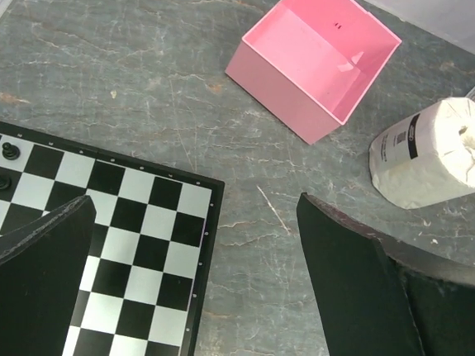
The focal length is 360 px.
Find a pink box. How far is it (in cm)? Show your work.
Location: (315, 59)
Opposite edges: (268, 109), (358, 4)
Apparent span = √((358 − 268)² + (109 − 4)²) = 138 px
Physical span ≈ 18.3 cm
Distance = focal length × physical span / apparent span = 360 × 18.3 / 138 = 47.7 cm
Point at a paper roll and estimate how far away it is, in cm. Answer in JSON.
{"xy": [439, 154], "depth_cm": 37.3}
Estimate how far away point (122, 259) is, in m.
0.351
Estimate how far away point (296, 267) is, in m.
0.410
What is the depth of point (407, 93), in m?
0.538
